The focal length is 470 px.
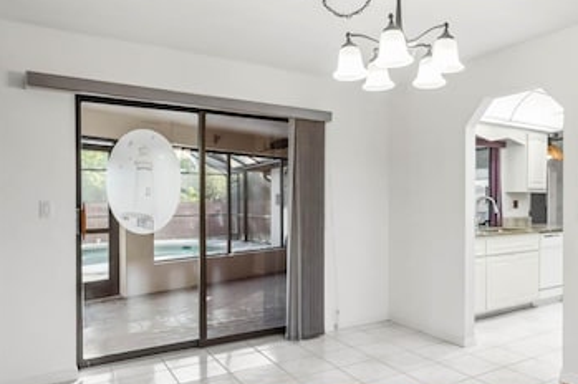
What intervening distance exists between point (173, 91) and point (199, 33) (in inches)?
21.5

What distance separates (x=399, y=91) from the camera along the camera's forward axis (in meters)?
4.71

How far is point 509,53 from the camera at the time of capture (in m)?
3.48

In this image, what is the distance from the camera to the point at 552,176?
6124 mm

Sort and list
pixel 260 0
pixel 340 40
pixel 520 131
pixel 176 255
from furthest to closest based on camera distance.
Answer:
pixel 520 131
pixel 176 255
pixel 340 40
pixel 260 0

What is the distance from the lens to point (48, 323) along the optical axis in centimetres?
364

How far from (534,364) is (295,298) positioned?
82.8 inches

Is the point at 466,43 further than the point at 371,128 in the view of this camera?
No

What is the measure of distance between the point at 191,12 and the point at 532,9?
2209 mm

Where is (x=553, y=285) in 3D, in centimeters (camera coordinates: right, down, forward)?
(318, 113, 514)

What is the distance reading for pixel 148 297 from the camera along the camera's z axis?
4.19m

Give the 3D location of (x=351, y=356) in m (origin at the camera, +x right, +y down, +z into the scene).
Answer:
(0.54, 1.37, 3.82)

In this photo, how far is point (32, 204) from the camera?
142 inches

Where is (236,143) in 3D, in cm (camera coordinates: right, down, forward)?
(-45, -45, 447)

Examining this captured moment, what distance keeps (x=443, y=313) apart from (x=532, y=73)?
2242 millimetres

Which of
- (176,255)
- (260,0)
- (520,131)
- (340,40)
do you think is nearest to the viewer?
(260,0)

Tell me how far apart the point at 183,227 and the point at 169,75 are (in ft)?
4.15

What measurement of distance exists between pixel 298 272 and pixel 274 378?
109 cm

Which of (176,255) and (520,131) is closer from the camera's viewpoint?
(176,255)

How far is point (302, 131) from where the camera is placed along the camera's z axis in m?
4.38

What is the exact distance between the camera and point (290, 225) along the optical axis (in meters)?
4.36

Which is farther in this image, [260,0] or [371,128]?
[371,128]

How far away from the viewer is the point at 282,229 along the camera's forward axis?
15.1 ft
